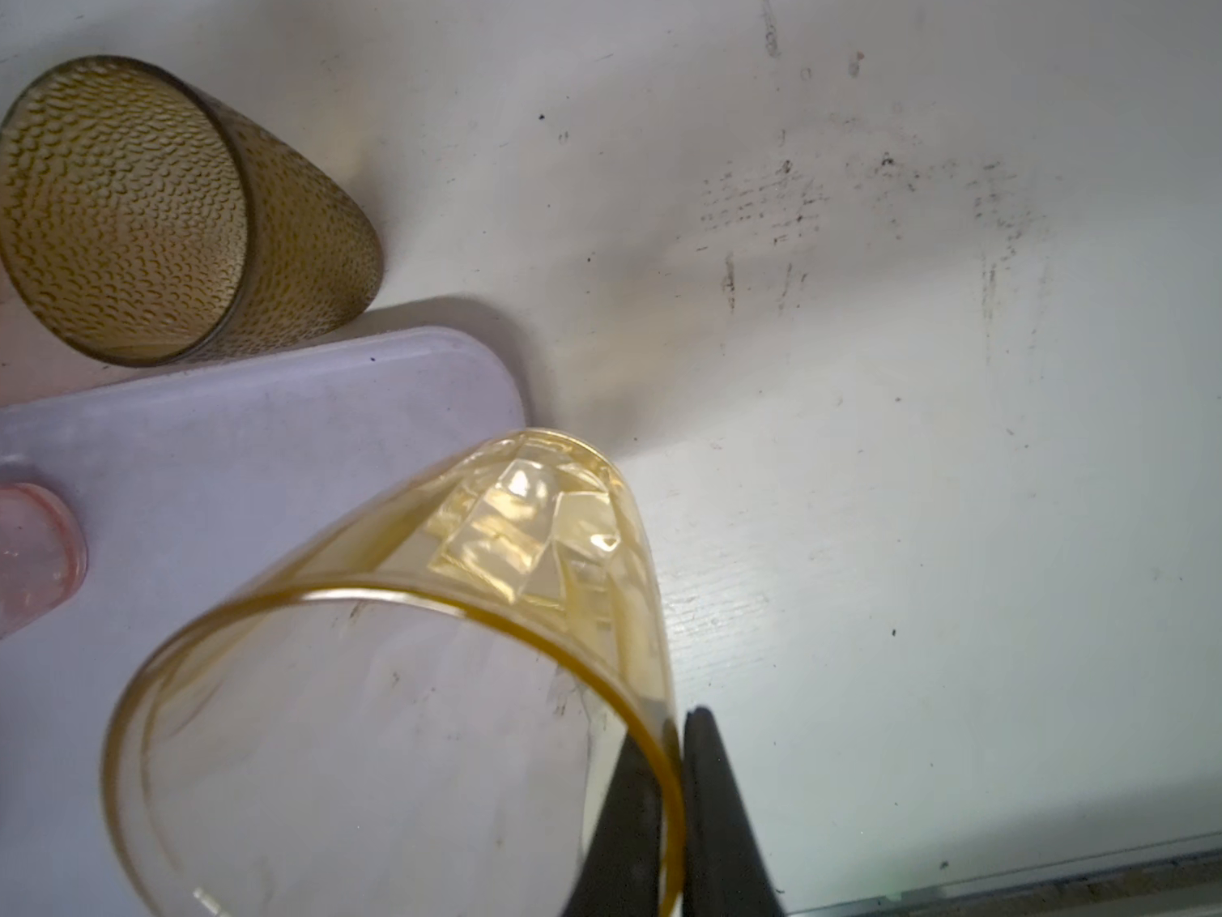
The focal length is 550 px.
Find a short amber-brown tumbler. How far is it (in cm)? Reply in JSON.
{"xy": [180, 240], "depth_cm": 18.4}
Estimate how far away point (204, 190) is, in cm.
18.4
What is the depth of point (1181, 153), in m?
0.193
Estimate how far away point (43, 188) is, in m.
0.147
